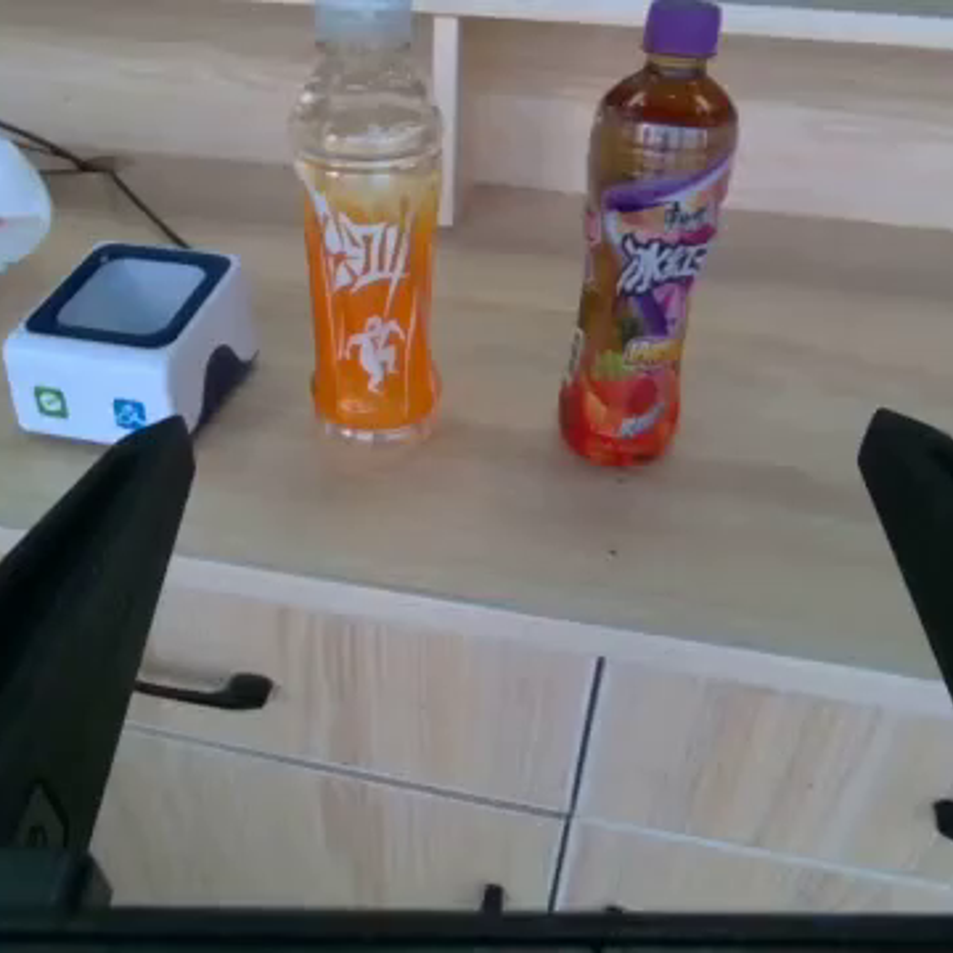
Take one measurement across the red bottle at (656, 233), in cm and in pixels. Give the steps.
Real size: about 5.4 cm
Edges: (587, 225), (710, 240)
Apparent size = sqrt((710 - 587)^2 + (240 - 225)^2) = 124 px
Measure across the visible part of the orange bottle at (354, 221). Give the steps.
Real size: about 6.0 cm
Edges: (305, 221), (438, 221)
Apparent size = 438 - 305 = 133 px
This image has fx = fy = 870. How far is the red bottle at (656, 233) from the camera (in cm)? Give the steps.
Depth = focal length * real size / apparent size = 870 * 5.4 / 124 = 37.9 cm
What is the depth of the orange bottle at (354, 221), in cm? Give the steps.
Depth = focal length * real size / apparent size = 870 * 6.0 / 133 = 39.2 cm
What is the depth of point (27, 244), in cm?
56.7
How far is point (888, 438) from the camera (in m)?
0.117
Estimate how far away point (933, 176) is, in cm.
68.1
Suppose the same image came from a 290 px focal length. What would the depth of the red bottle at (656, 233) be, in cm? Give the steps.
Depth = focal length * real size / apparent size = 290 * 5.4 / 124 = 12.6 cm
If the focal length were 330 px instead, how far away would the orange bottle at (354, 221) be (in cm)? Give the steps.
Depth = focal length * real size / apparent size = 330 * 6.0 / 133 = 14.9 cm
